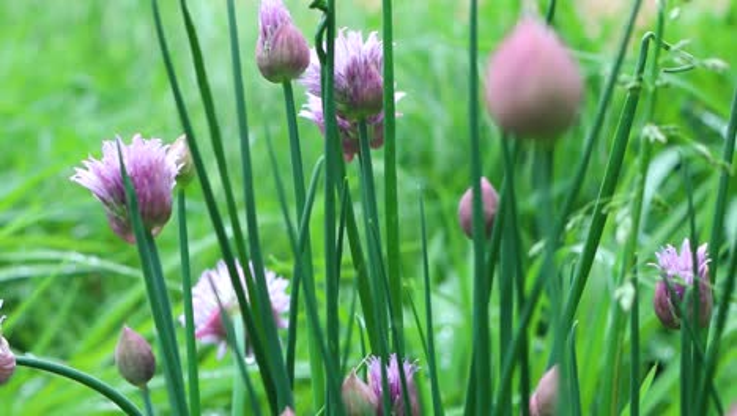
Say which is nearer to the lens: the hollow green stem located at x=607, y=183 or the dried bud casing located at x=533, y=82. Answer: The dried bud casing
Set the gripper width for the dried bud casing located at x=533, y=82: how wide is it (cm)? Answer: 1.8 cm
